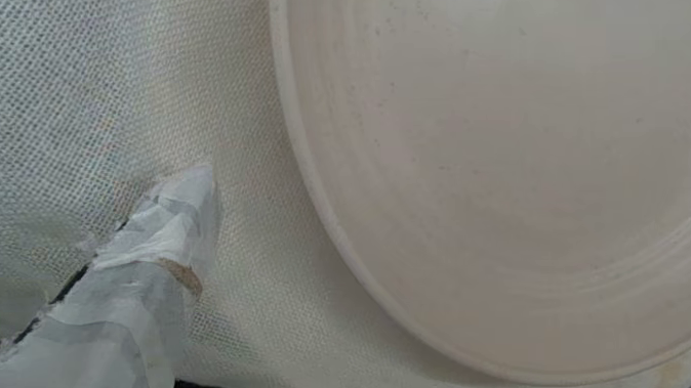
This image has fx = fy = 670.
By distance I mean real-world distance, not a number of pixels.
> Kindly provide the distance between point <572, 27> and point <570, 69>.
11 mm
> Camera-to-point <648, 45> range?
179 mm
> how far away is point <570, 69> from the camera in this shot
172 mm
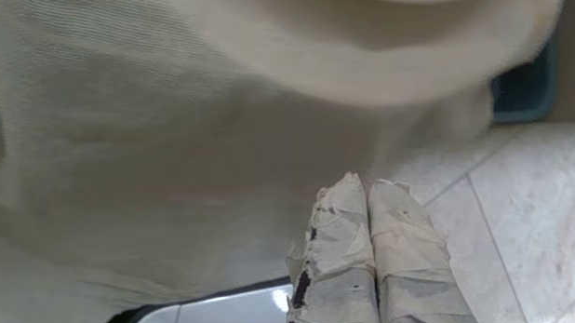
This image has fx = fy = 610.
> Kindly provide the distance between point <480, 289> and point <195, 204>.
767 mm
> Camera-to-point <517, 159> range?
969 mm
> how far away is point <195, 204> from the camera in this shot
273 mm
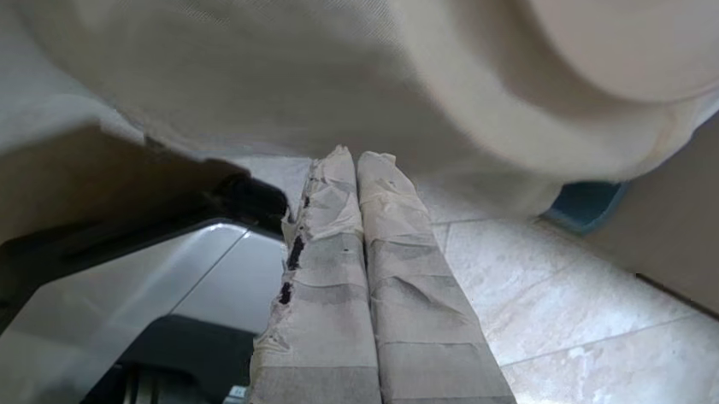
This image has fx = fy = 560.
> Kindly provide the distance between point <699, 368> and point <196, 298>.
1591 mm
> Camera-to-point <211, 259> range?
444 mm
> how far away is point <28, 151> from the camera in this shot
567 mm
